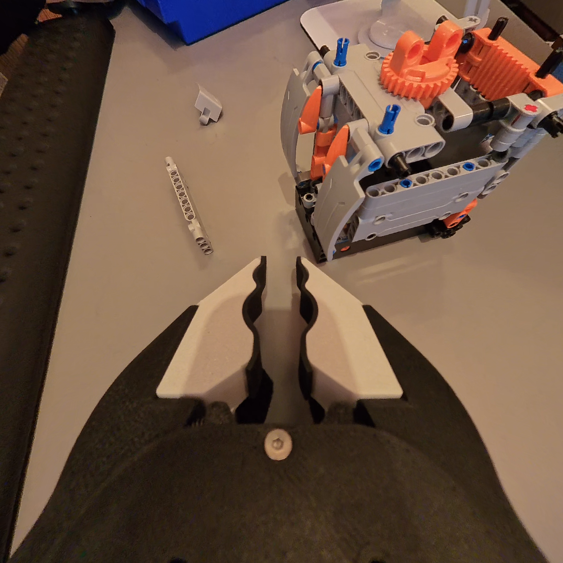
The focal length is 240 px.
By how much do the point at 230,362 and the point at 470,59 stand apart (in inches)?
7.12

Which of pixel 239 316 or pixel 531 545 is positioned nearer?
pixel 531 545

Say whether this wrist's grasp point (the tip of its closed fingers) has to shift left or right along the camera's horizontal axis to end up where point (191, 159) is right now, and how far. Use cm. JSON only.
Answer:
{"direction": "left", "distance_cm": 8.8}

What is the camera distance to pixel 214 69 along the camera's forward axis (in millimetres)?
282

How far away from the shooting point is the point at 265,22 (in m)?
0.31

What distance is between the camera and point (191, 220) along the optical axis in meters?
0.17

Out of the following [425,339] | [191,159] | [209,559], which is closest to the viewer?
[209,559]

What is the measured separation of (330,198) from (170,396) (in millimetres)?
97

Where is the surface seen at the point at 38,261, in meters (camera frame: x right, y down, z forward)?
(-0.182, -0.015, 0.177)

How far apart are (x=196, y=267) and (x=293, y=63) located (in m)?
0.27

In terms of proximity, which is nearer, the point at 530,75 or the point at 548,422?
the point at 530,75

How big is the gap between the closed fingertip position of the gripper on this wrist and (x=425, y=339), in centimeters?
10.7

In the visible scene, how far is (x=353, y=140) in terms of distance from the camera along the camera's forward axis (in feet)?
0.31

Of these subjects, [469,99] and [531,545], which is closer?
[531,545]

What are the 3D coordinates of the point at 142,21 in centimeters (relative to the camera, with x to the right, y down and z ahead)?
(-19.7, -36.9, 33.5)

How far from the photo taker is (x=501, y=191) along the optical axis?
0.19 m

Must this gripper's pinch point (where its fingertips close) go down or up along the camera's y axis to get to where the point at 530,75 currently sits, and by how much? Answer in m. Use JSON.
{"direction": "up", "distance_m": 0.071}

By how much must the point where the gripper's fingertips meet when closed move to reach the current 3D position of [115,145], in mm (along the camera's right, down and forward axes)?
(-171, -125, 90)

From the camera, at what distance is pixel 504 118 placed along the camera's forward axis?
3.86 inches

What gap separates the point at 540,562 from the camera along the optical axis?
3.9 cm

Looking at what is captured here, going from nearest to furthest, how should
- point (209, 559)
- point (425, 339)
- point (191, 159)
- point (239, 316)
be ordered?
point (209, 559), point (239, 316), point (425, 339), point (191, 159)

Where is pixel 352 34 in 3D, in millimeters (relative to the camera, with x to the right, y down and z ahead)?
(85, -296, 283)

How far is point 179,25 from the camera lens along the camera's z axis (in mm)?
283

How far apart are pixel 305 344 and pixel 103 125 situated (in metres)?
0.33

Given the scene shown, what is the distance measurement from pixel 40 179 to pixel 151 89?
164 millimetres

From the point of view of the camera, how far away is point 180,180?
18.7 cm

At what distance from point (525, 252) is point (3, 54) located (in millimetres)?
687
